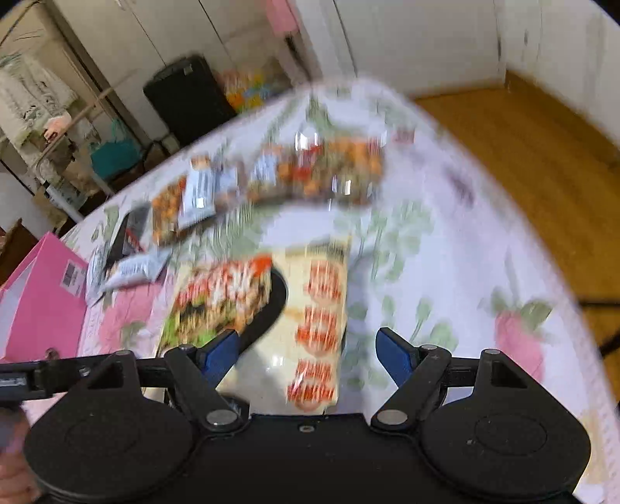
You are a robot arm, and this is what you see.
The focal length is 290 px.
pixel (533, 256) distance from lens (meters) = 0.20
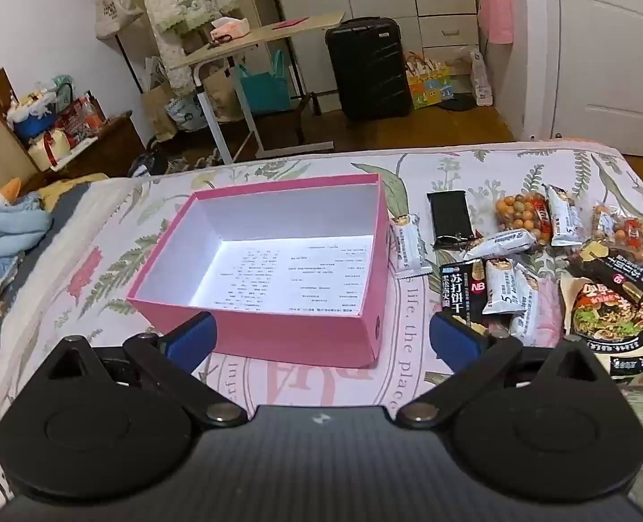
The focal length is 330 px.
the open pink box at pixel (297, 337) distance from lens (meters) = 0.32
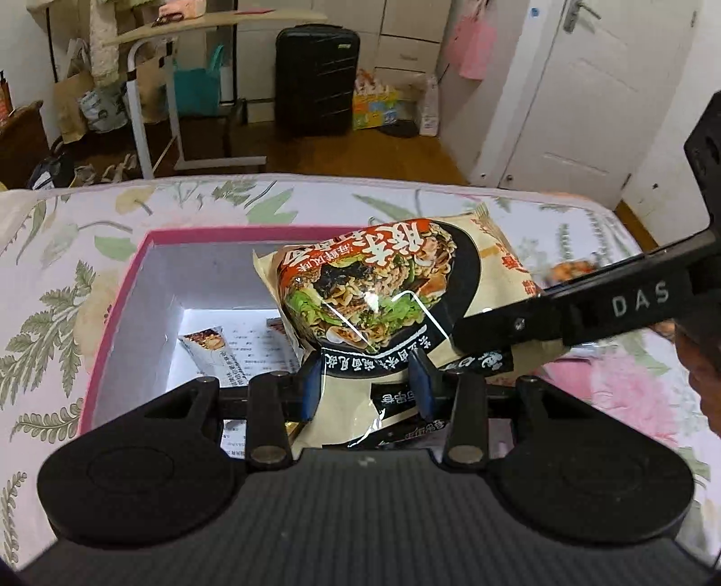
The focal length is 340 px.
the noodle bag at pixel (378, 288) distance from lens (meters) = 0.16
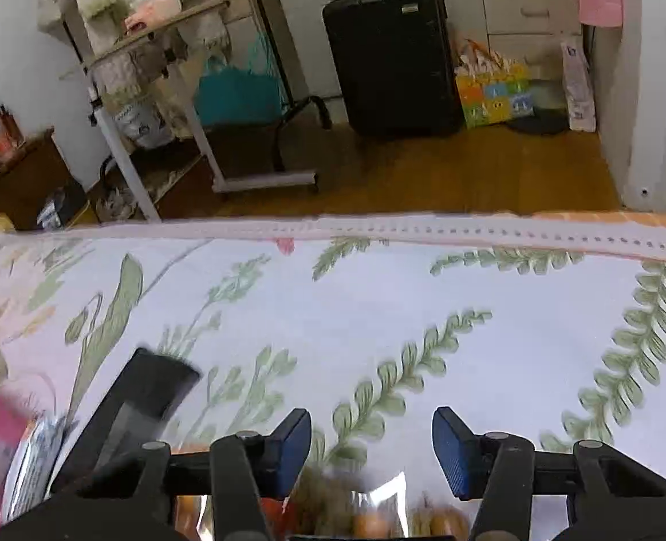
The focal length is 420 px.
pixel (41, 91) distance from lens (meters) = 1.41
